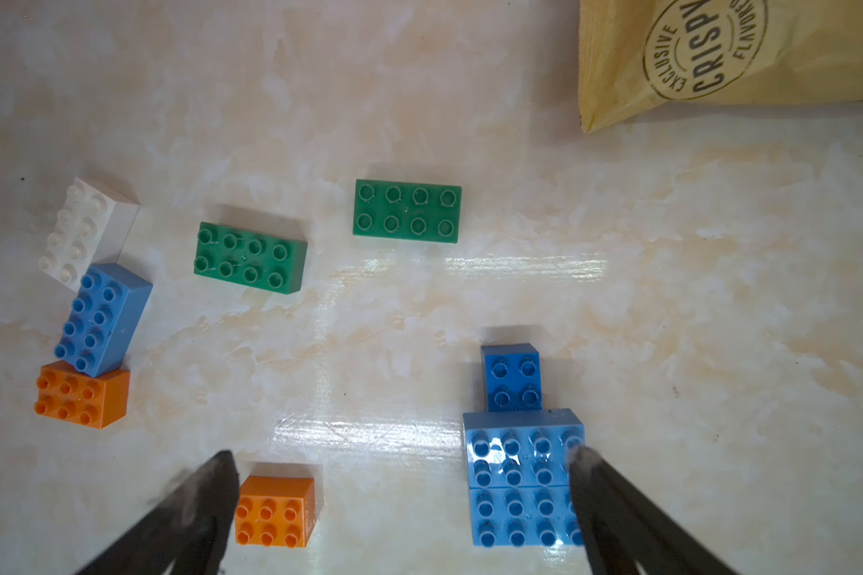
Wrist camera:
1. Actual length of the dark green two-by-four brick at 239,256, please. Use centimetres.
6.8 centimetres.
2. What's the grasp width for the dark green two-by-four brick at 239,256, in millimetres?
31 millimetres.
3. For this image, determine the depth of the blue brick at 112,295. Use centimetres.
22.6 centimetres.
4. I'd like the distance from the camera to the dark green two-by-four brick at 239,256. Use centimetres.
21.7 centimetres.
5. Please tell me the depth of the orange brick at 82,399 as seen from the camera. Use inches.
9.1 inches.
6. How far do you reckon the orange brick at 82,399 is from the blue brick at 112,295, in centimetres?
7.0 centimetres.
